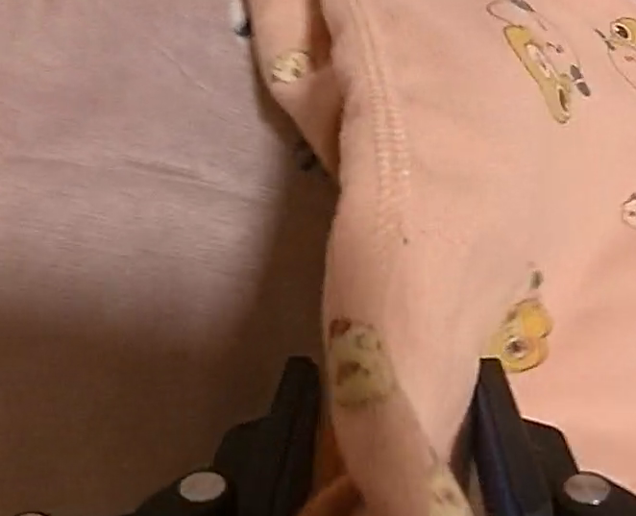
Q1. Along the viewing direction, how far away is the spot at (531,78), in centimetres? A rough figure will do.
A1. about 14 centimetres

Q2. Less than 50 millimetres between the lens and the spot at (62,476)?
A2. no

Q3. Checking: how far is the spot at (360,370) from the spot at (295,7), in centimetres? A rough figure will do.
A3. about 11 centimetres

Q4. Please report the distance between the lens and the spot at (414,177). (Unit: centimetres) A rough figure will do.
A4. about 11 centimetres

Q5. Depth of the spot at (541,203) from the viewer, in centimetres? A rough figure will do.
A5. about 13 centimetres

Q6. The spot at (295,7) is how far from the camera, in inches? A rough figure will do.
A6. about 6 inches

